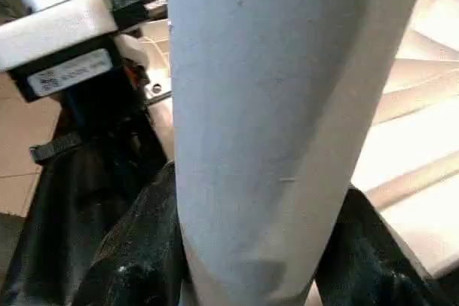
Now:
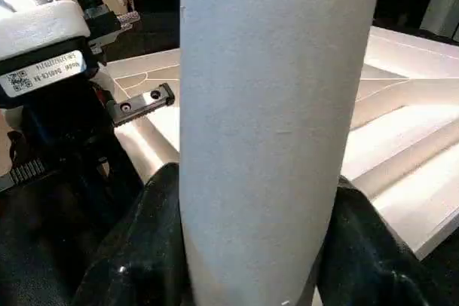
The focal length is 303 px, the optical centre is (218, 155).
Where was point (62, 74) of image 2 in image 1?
[87, 73]
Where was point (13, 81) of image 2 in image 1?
[41, 81]
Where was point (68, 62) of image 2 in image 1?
[93, 61]
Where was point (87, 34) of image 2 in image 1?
[113, 29]
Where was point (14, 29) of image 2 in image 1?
[41, 29]
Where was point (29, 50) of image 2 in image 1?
[54, 50]
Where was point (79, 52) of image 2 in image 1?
[104, 50]
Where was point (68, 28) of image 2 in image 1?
[91, 27]
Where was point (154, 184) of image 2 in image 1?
on the gripper
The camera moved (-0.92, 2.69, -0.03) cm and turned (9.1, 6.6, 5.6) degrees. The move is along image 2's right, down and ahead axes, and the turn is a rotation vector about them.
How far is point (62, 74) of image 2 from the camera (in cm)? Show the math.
Match in image 1: (87, 73)
Lens distortion: small
Without the rotation = (87, 73) rotated by (-9.1, -6.6, -5.6) degrees = (42, 135)
Disparity in y = 135 − 74 = 61 px
Pixels from centre = 135 − 155 = -20 px
Depth = (focal length × move down − pixels from centre × move ahead) ÷ disparity = (303 × 2.69 − (-20) × (-0.03)) ÷ 61 = (815.07 − 0.6) ÷ 61 = 814.47 ÷ 61 = 13.4 cm
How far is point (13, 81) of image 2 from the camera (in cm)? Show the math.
Match in image 1: (41, 81)
Lens distortion: small
Without the rotation = (41, 81) rotated by (-9.1, -6.6, -5.6) degrees = (-9, 147)
Disparity in y = 147 − 81 = 66 px
Pixels from centre = 147 − 155 = -8 px
Depth = (focal length × move down − pixels from centre × move ahead) ÷ disparity = (303 × 2.69 − (-8) × (-0.03)) ÷ 66 = (815.07 − 0.24) ÷ 66 = 814.83 ÷ 66 = 12.3 cm
